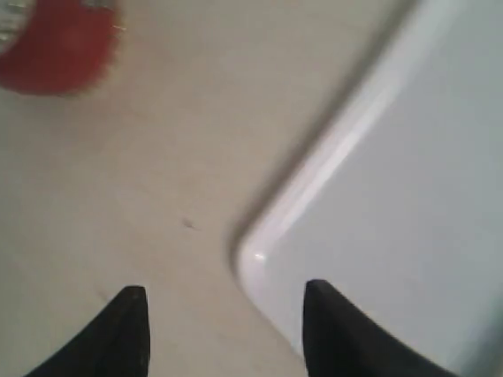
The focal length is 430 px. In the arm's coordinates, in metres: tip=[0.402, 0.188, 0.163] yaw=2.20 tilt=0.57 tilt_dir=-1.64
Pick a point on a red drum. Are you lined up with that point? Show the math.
Red drum: at (30, 46)
Going straight down, the gripper lands at: (340, 248)
Error right in the picture ≈ -0.193 m
Error up in the picture ≈ 0.132 m
Picture right, in the arm's axes = (cos(yaw), sin(yaw)) = (cos(2.20), sin(2.20)) = (-0.589, 0.808)
Picture up, in the arm's axes = (-sin(yaw), cos(yaw)) = (-0.808, -0.589)
Move = error right × picture right + error up × picture up = -0.193 × (-0.589, 0.808) + 0.132 × (-0.808, -0.589) = (0.007, -0.234) m
Goal = tip + move = (0.402, 0.188) + (0.007, -0.234) = (0.409, -0.046) m
Distance to move = √(0.007² + (-0.234)²) = 0.234 m
Lined up (within 0.02 m)? 0.234 ≥ 0.02, so no
